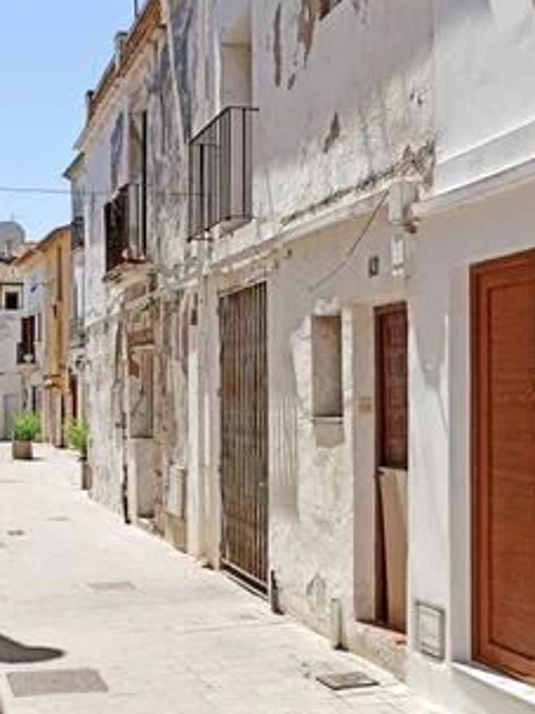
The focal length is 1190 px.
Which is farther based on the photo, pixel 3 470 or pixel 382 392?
pixel 3 470

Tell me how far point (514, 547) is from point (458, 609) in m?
0.62

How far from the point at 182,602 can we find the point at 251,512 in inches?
41.2

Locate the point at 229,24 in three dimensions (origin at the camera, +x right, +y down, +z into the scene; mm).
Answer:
(-358, -3152, 11210)

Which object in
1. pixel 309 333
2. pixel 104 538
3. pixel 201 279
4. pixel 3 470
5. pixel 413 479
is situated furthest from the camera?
pixel 3 470

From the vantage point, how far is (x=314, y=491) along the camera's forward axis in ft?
29.0

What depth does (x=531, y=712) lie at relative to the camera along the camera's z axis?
5.67 meters

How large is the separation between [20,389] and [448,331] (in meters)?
42.9

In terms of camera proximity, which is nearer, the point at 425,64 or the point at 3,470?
the point at 425,64

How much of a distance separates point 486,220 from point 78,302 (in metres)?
18.7

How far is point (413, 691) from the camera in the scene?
697 centimetres

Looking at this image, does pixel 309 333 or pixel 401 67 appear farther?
pixel 309 333

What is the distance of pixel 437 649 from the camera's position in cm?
667

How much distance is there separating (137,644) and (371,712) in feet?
7.99

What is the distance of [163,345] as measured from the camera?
1447cm

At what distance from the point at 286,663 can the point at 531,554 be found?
8.20 feet

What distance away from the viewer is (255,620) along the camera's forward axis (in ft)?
30.8

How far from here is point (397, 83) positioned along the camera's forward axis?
23.8 ft

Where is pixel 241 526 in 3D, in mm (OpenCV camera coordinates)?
(-240, 1567, 11138)

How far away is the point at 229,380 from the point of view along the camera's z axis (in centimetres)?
1153

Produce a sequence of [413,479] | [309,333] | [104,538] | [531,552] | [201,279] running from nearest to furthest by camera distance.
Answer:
1. [531,552]
2. [413,479]
3. [309,333]
4. [201,279]
5. [104,538]

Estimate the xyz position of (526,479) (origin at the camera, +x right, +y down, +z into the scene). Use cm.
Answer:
(129, 61, 598)

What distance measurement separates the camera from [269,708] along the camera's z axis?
267 inches
